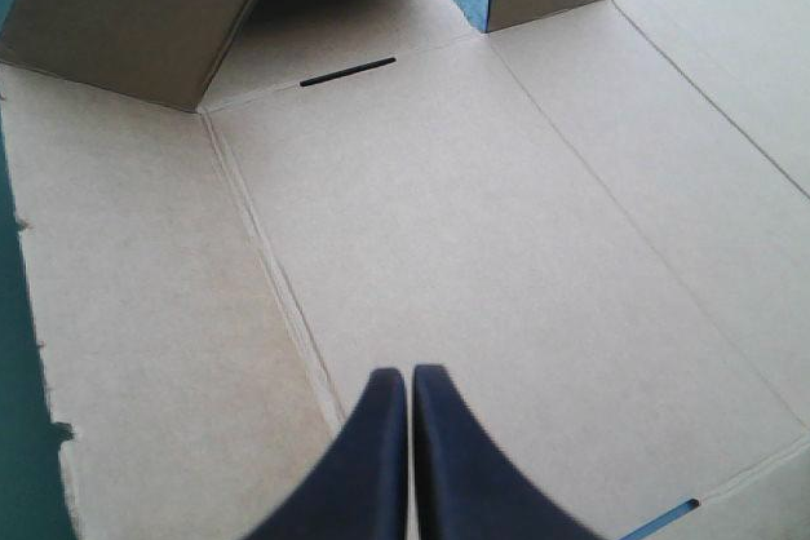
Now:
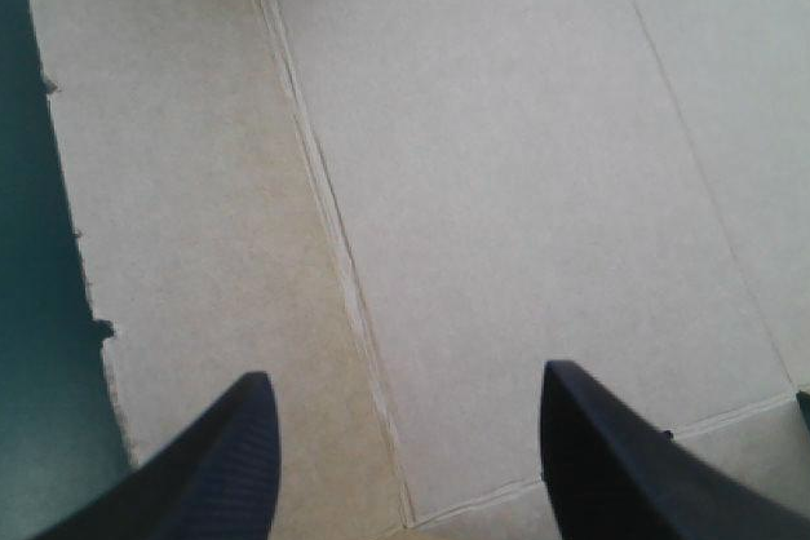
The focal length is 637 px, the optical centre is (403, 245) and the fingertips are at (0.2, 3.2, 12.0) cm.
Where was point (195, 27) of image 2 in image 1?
[161, 182]
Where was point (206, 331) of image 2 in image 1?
[173, 435]
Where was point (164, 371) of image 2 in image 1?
[126, 474]
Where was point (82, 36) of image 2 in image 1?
[54, 187]
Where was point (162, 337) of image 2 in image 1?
[125, 441]
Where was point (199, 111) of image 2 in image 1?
[165, 245]
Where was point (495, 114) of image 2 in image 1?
[446, 222]
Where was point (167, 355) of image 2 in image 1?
[130, 458]
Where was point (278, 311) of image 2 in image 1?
[251, 418]
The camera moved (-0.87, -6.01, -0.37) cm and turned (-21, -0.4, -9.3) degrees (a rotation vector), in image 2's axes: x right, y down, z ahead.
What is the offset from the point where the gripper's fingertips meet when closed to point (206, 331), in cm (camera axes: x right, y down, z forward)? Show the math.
Same point in image 1: (173, 435)
Lens distortion: small
With the camera's turn undone = (173, 435) rotated by (21, 0.4, 9.3) degrees = (177, 159)
Disparity in y = 159 - 331 = -172 px
Pixels from centre = 159 - 245 = -86 px
Depth = (focal length * move down - pixels from centre * move ahead) / disparity = (637 * (-6.01) - (-86) * (-0.37)) / (-172) = (-3828.37 - 31.82) / (-172) = -3860.19 / (-172) = 22.4 cm
Right of the camera = (x - centre x) * depth / focal length = (206 - 403) * 22.4 / 637 = -6.9 cm
Down from the camera = (y - centre y) * depth / focal length = (331 - 245) * 22.4 / 637 = 3.0 cm
Offset = (right, down, depth) - fingertips = (-6.9, 3.0, 22.4) - (0.2, 3.2, 12.0) = (-7.1, -0.2, 10.4) cm
Would closing now pinch that exact spot? no
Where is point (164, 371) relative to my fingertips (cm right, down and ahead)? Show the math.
Same point in image 1: (126, 474)
Lens distortion: small
With the camera's turn undone = (126, 474) rotated by (21, 0.4, 9.3) degrees = (131, 188)
Disparity in y = 188 - 371 = -183 px
Pixels from centre = 188 - 245 = -57 px
Depth = (focal length * move down - pixels from centre * move ahead) / disparity = (637 * (-6.01) - (-57) * (-0.37)) / (-183) = (-3828.37 - 21.09) / (-183) = -3849.46 / (-183) = 21.0 cm
Right of the camera = (x - centre x) * depth / focal length = (164 - 403) * 21.0 / 637 = -7.9 cm
Down from the camera = (y - centre y) * depth / focal length = (371 - 245) * 21.0 / 637 = 4.2 cm
Offset = (right, down, depth) - fingertips = (-7.9, 4.2, 21.0) - (0.2, 3.2, 12.0) = (-8.1, 1.0, 9.0) cm
Would closing now pinch that exact spot? no
